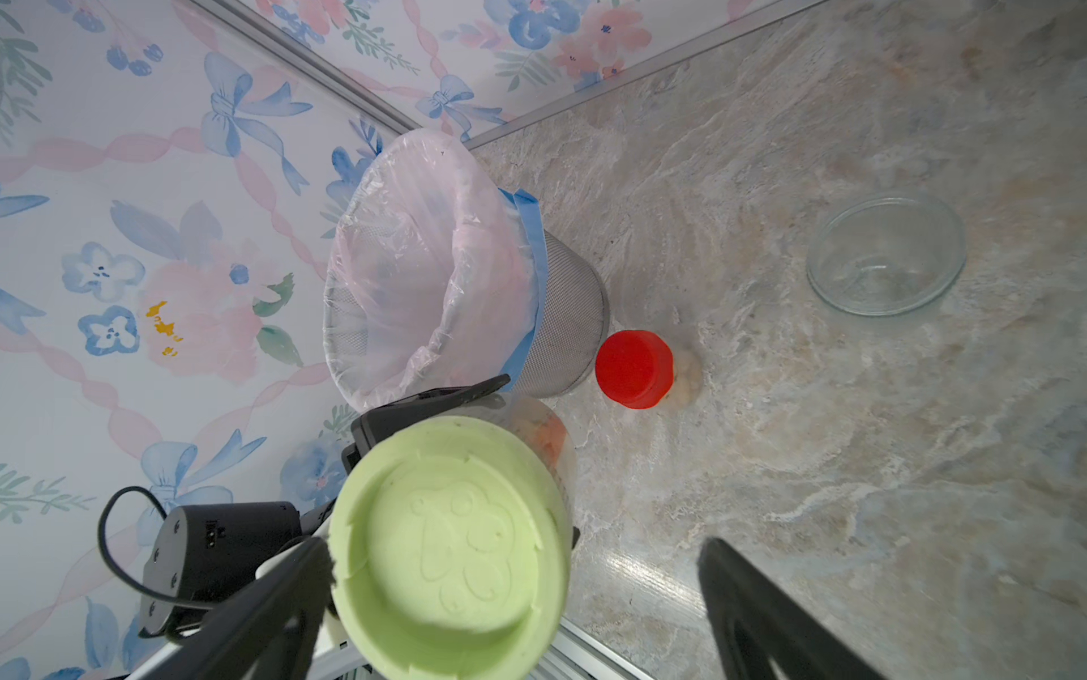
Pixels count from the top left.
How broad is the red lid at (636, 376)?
I'd put it at 7.2 cm.

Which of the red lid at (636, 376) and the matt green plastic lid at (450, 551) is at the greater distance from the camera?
That's the red lid.

